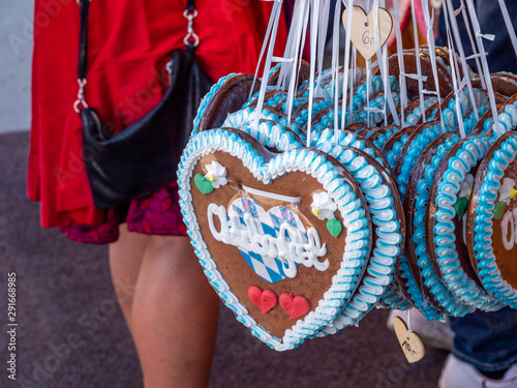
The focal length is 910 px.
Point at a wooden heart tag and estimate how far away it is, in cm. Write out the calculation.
Location: (368, 30)
Edge pixels: (362, 8), (372, 56)
Apparent span = sqrt((372 - 362)^2 + (56 - 8)^2) = 49 px
Physical span ≈ 5.2 cm
Depth = focal length * physical span / apparent span = 910 * 5.2 / 49 = 96.6 cm
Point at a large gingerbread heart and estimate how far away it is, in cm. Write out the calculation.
Location: (273, 232)
Edge pixels: (205, 132), (333, 321)
Apparent span = sqrt((333 - 205)^2 + (321 - 132)^2) = 228 px
Physical span ≈ 24.4 cm
Depth = focal length * physical span / apparent span = 910 * 24.4 / 228 = 97.4 cm
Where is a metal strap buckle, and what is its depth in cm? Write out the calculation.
Location: (190, 29)
Edge pixels: (187, 9), (194, 47)
Apparent span = sqrt((194 - 187)^2 + (47 - 9)^2) = 39 px
Physical span ≈ 5.6 cm
Depth = focal length * physical span / apparent span = 910 * 5.6 / 39 = 130.7 cm
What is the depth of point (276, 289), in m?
1.01
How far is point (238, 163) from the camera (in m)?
0.98
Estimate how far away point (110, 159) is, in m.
1.40
